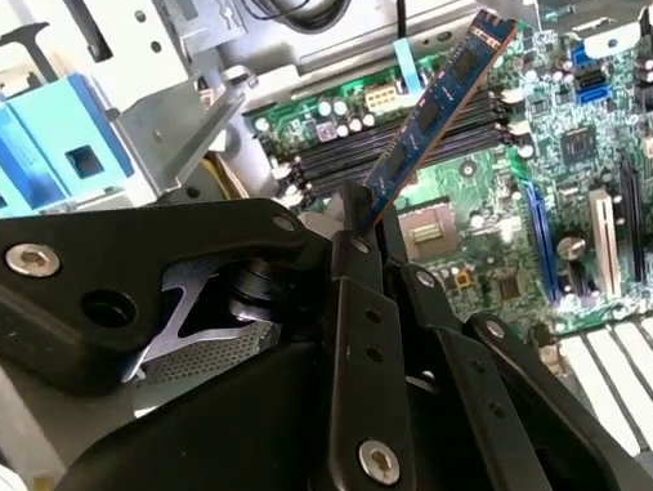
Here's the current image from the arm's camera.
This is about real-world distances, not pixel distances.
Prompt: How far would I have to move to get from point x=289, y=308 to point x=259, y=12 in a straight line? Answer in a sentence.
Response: The distance from point x=289, y=308 to point x=259, y=12 is 25.2 cm.

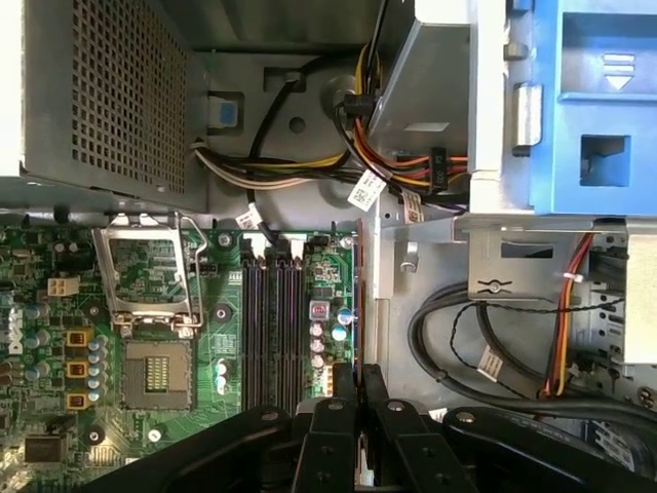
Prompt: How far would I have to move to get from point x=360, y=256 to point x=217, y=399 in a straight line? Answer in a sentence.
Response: The distance from point x=360, y=256 to point x=217, y=399 is 12.1 cm.

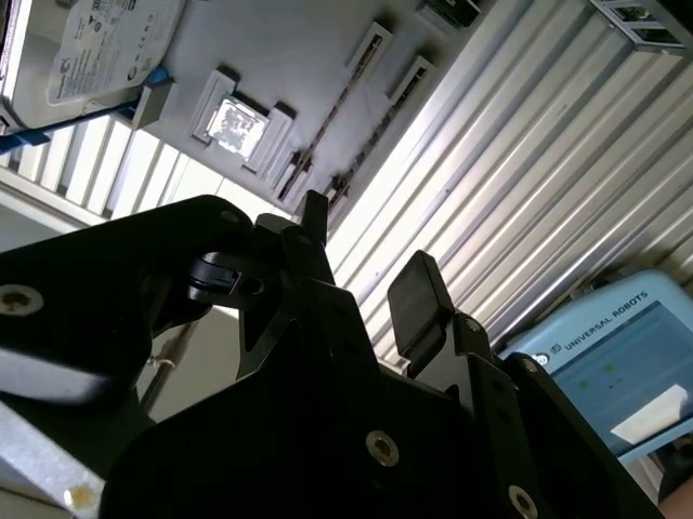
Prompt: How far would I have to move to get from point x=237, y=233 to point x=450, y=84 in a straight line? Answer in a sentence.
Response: The distance from point x=237, y=233 to point x=450, y=84 is 26.2 cm.

